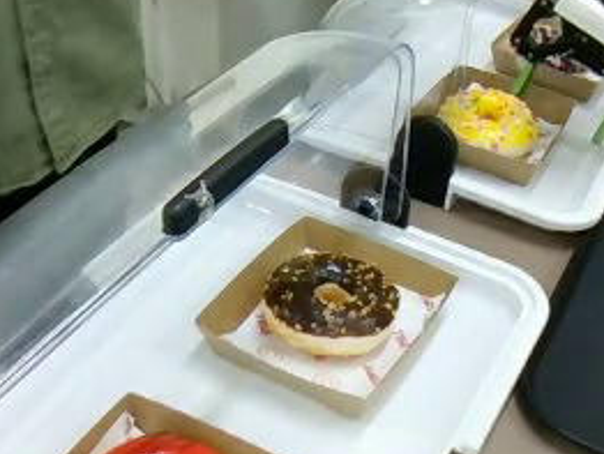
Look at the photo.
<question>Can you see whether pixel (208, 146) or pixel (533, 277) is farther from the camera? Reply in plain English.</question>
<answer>Pixel (533, 277) is more distant.</answer>
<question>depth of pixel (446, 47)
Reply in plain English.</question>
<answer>0.96 m from the camera.</answer>
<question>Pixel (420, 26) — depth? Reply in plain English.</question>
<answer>Close to 0.99 m.</answer>
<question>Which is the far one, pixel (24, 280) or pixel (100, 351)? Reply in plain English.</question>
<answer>Looks like pixel (100, 351).</answer>
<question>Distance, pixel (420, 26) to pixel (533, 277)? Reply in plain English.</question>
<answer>I'd say 0.44 m.</answer>
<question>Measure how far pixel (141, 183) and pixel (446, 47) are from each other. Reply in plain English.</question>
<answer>About 0.64 m, straight-line.</answer>
